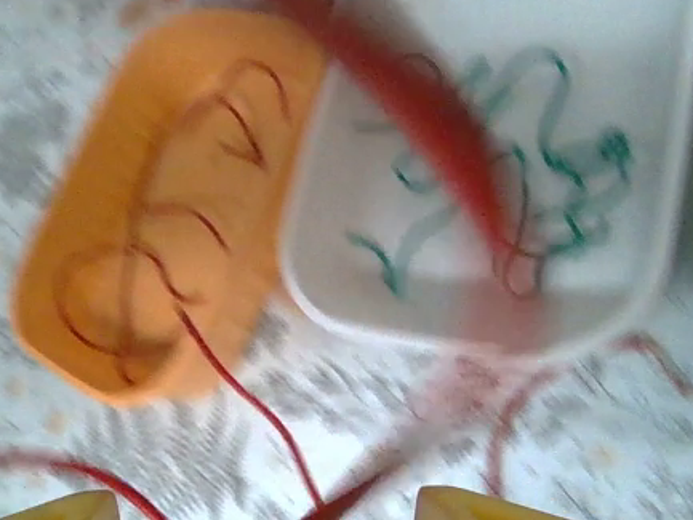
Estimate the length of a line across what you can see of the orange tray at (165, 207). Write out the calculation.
Real span ~ 24.2 cm
Opposite edges: (90, 394), (274, 16)
Span in pixels = sqrt((274 - 90)**2 + (394 - 16)**2) = 420 px
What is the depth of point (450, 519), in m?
0.08
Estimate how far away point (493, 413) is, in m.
0.30
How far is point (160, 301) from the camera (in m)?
0.42
